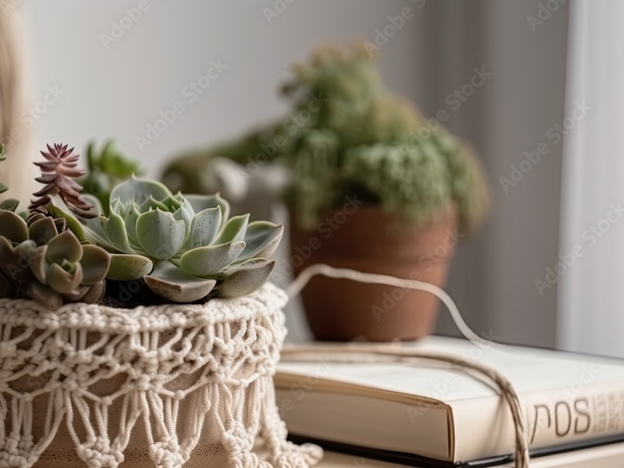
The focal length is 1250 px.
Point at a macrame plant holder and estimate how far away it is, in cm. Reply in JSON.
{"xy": [109, 400], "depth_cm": 59.3}
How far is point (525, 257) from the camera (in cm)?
125.4
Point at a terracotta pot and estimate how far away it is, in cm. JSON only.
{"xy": [373, 257], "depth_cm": 92.9}
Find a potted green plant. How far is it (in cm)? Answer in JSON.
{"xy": [362, 193], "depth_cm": 92.7}
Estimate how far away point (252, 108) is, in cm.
127.9
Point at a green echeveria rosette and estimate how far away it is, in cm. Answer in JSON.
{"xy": [181, 243], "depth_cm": 61.5}
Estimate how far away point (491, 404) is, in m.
0.69
